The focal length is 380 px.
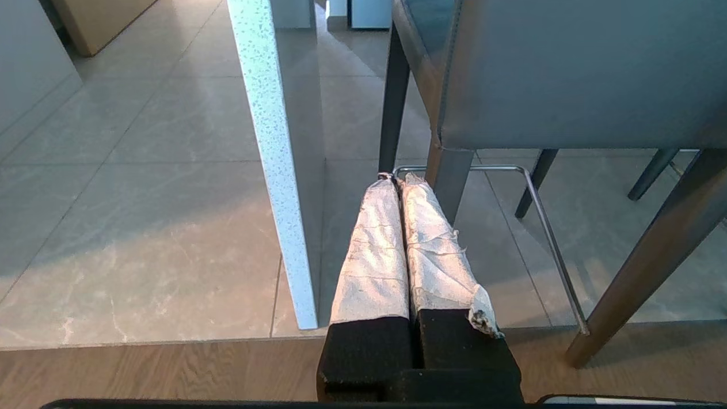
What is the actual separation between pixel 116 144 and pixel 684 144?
1.42 m

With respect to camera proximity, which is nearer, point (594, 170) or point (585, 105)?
point (585, 105)

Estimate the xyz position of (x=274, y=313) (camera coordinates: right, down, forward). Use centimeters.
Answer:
(-18.8, 23.4, 79.7)

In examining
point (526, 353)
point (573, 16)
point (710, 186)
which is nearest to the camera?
point (573, 16)

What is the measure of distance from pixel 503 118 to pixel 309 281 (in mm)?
438

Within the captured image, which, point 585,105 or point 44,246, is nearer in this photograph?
point 585,105

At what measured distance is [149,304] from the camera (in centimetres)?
80.5

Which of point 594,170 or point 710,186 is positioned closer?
point 710,186

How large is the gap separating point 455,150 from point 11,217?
119.8 cm

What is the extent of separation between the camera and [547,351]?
2.457 ft

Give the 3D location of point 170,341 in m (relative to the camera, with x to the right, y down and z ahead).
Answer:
(-0.388, 0.277, 0.746)

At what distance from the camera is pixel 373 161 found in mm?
1180

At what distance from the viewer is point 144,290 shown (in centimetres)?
83.0

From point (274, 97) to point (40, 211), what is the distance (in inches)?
38.83

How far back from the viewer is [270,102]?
1.353 feet

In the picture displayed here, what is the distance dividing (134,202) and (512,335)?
3.336ft

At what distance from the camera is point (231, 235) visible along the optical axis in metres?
0.95

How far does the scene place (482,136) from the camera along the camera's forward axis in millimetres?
351

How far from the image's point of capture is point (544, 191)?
3.602 ft

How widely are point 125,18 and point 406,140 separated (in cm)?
170.6

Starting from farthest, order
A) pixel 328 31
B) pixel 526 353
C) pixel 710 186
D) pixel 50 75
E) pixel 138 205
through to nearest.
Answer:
pixel 328 31, pixel 50 75, pixel 138 205, pixel 526 353, pixel 710 186

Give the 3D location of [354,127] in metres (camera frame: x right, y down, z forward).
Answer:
(-0.028, -0.269, 1.313)

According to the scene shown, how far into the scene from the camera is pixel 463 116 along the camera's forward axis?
33.7cm
